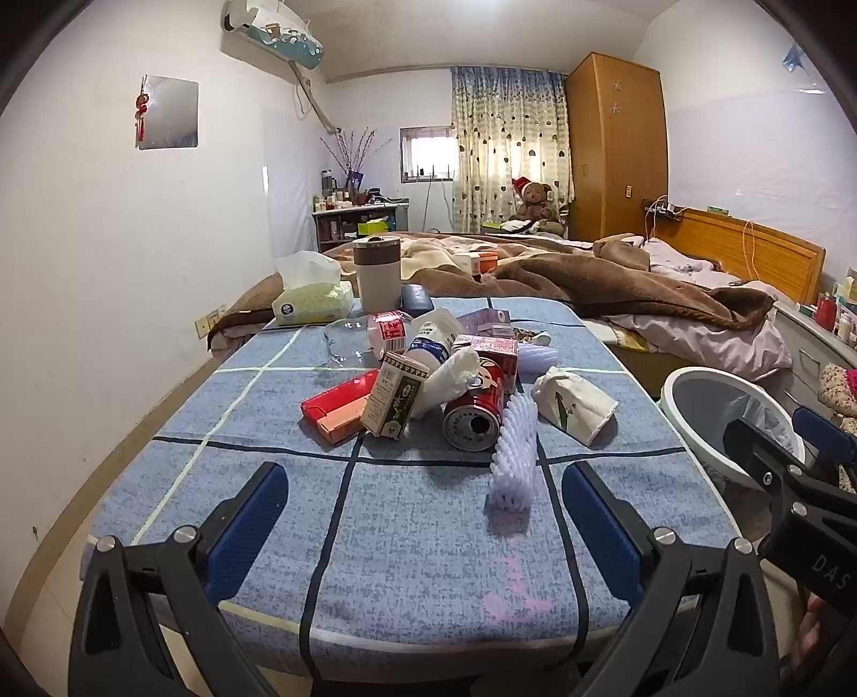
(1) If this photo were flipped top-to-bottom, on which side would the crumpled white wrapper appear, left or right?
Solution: right
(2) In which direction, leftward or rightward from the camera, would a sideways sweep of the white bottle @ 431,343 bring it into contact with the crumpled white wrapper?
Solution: rightward
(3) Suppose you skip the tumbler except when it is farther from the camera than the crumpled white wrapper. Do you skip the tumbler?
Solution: no
